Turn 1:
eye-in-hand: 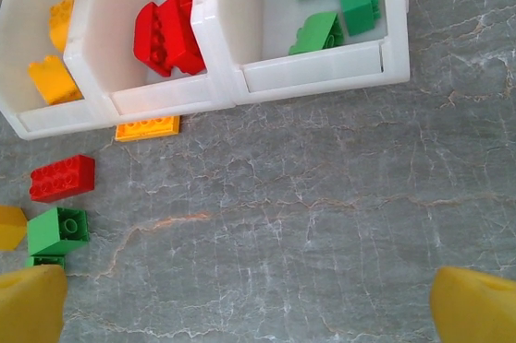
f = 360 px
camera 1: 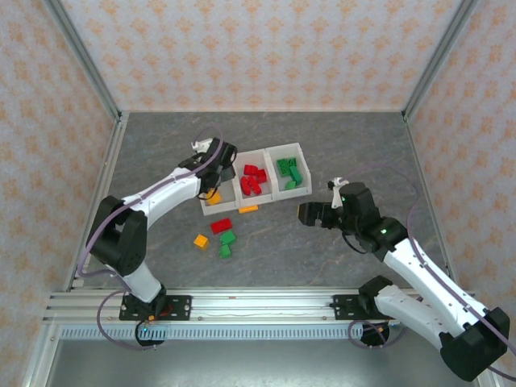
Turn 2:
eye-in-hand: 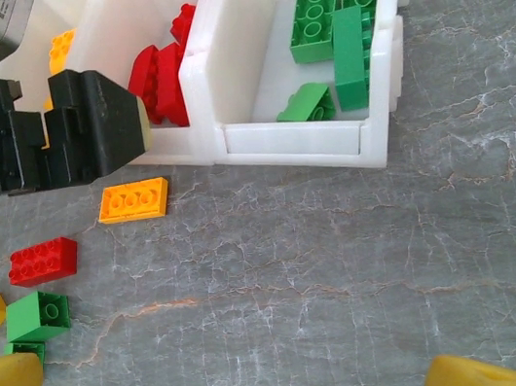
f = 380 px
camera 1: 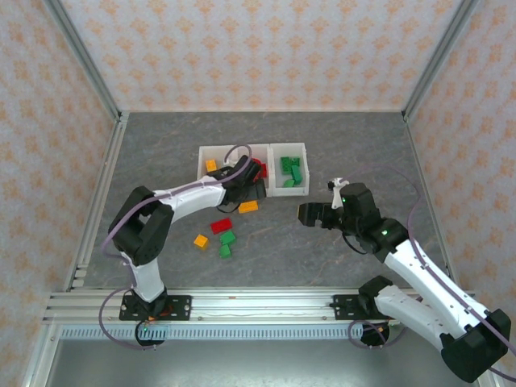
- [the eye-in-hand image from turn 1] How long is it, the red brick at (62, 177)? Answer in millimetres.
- 67 mm.
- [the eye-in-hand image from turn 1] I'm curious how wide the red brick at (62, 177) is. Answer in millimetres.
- 35 mm.
